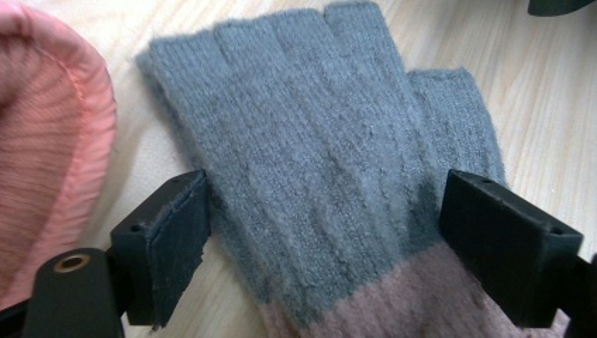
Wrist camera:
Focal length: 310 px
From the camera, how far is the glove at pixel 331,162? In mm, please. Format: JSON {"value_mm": 91}
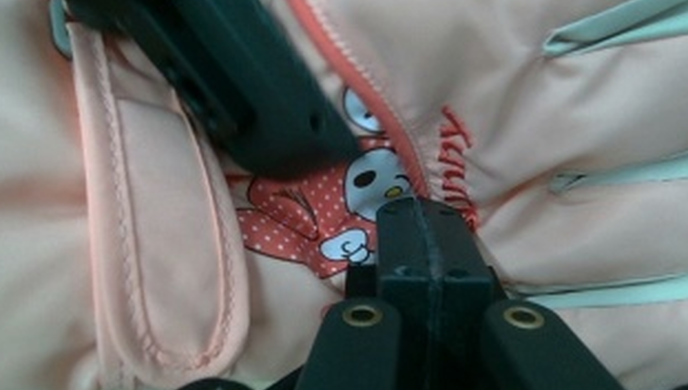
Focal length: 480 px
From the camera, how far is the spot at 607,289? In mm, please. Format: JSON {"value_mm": 109}
